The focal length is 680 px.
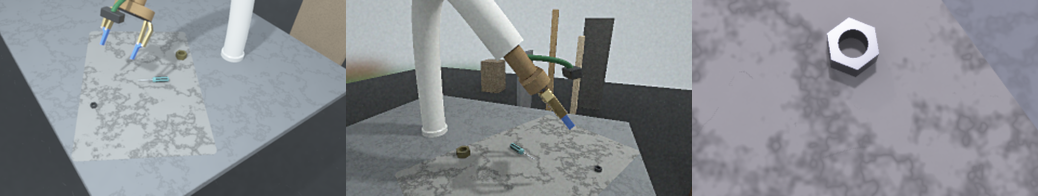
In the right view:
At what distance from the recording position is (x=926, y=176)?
27.0 cm

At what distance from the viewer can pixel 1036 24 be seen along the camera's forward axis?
0.293m

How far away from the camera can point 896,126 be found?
0.900 feet

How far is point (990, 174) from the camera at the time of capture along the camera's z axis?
27.2cm

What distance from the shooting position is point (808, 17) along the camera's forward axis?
28.4 centimetres

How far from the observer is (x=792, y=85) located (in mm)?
275

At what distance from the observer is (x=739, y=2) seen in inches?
11.14
